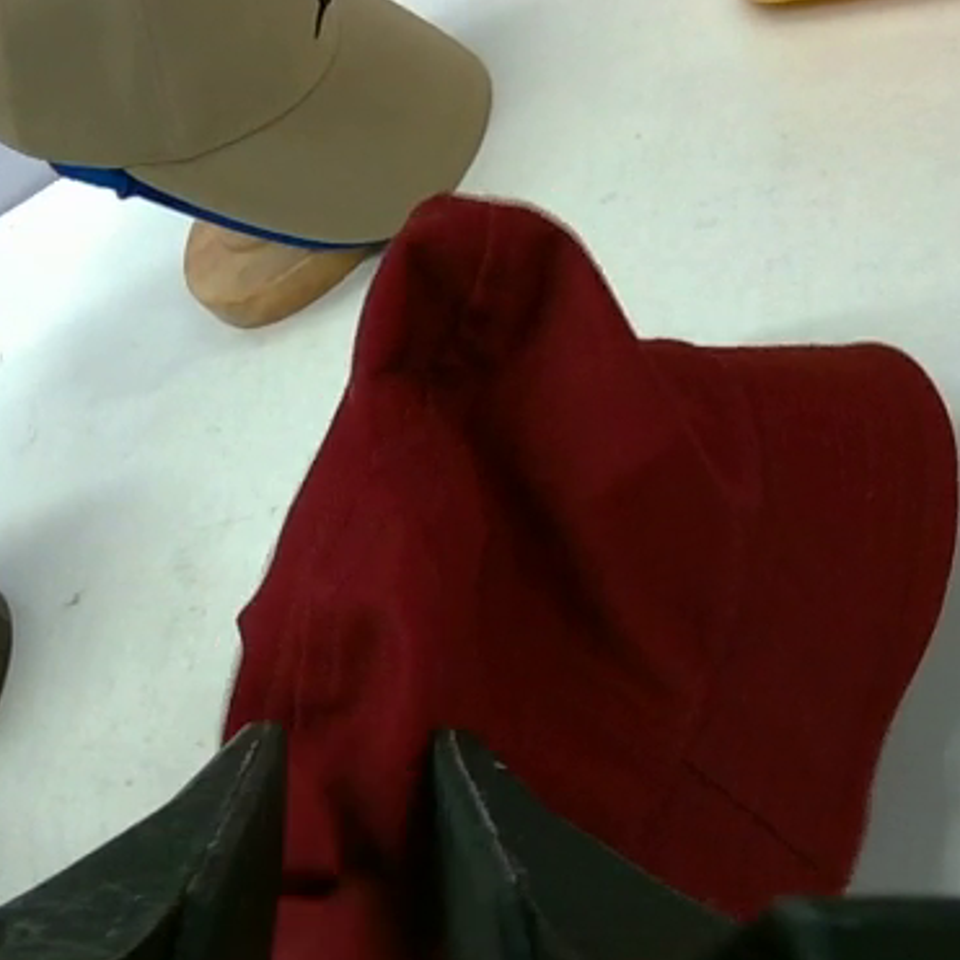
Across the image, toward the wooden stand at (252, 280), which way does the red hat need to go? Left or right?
left

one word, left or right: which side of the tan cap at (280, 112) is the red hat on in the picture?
right

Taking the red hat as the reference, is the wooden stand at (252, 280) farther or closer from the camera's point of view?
farther

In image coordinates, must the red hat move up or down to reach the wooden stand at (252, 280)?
up

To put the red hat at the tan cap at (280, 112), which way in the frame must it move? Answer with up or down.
up

